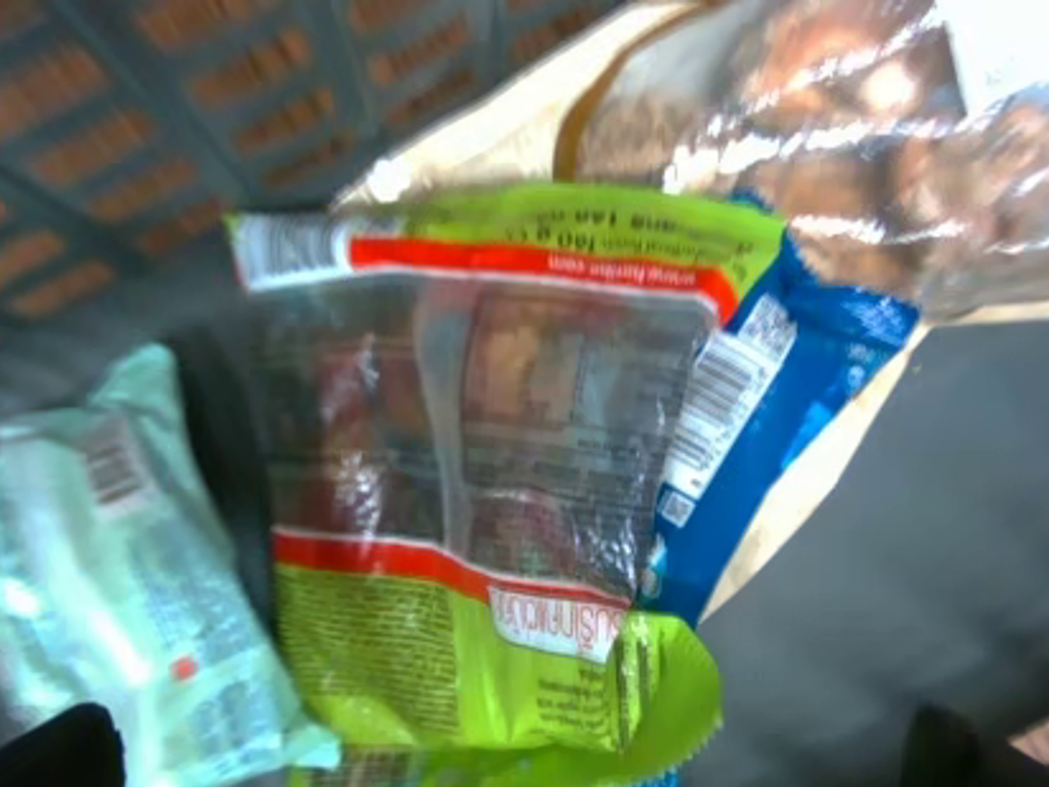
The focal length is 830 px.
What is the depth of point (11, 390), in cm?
23.3
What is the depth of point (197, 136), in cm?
18.2
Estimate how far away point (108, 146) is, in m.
0.170
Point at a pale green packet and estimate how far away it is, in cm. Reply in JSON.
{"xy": [67, 533], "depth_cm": 21.2}
